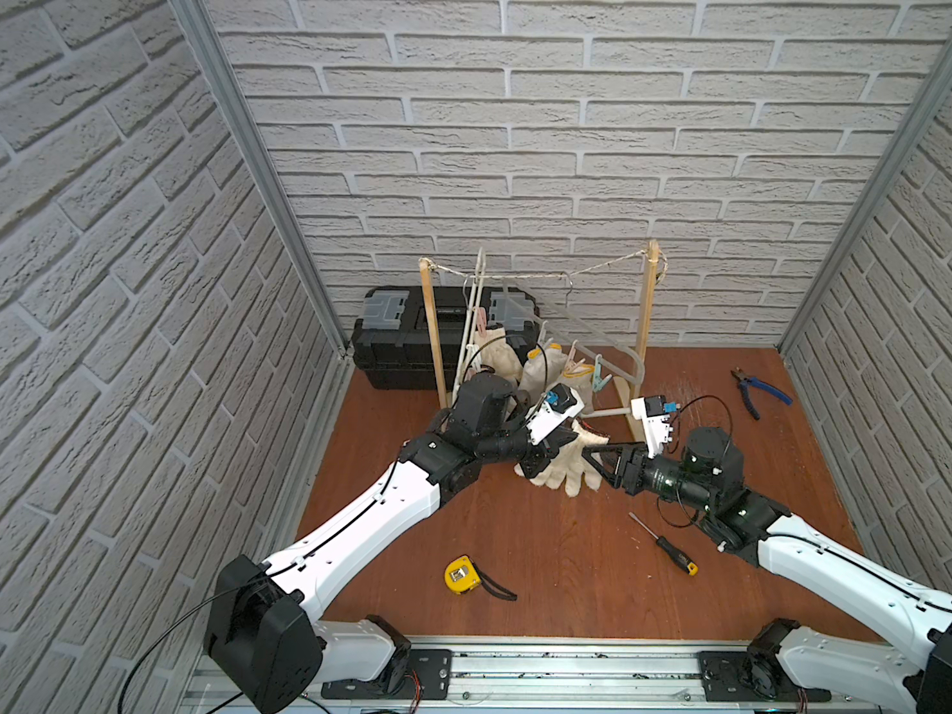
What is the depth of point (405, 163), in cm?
90.5
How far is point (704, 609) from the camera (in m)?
0.828
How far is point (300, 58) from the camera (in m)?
0.769
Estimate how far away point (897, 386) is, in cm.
87.7
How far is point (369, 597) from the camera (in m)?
0.833
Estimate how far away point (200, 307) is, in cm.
74.8
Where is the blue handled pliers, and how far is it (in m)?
(745, 382), 1.147 m
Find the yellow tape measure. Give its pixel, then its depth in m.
(462, 574), 0.833 m
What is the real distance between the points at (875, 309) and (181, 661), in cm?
138.0
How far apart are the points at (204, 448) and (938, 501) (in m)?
1.227
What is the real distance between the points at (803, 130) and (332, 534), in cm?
100.7
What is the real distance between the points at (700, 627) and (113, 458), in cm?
91.3
